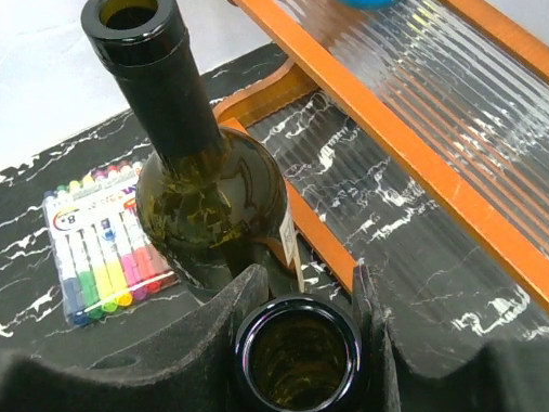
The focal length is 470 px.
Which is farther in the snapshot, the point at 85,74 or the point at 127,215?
the point at 85,74

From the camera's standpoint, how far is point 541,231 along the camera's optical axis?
398 mm

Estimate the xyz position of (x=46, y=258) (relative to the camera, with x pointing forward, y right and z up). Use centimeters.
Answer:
(44.9, -20.3, -4.8)

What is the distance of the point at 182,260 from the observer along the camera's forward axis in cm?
24.2

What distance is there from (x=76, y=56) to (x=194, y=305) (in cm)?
28.9

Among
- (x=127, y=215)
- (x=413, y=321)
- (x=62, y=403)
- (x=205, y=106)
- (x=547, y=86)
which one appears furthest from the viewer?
(x=127, y=215)

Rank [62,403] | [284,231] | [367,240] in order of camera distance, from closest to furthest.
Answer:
1. [62,403]
2. [284,231]
3. [367,240]

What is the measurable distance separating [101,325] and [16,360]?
1.305 feet

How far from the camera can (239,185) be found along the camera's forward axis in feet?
0.709

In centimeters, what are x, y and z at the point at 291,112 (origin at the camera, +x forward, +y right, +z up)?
(50.4, 2.0, 9.9)

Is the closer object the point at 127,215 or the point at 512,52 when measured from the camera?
the point at 512,52

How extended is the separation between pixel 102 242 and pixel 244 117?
0.586 feet

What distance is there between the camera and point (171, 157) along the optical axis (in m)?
0.199

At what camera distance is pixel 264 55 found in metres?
0.555

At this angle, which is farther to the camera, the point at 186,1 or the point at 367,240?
the point at 186,1

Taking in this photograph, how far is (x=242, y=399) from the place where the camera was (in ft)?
0.322

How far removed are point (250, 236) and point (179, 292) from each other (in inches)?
8.28

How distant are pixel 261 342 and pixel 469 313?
32.0 centimetres

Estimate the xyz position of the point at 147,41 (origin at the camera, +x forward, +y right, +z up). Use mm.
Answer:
(148, -37, 49)

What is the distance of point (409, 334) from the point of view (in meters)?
0.085

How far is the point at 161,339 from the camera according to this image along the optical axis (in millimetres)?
88

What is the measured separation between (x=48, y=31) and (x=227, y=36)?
0.190m

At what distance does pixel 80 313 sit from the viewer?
404 mm
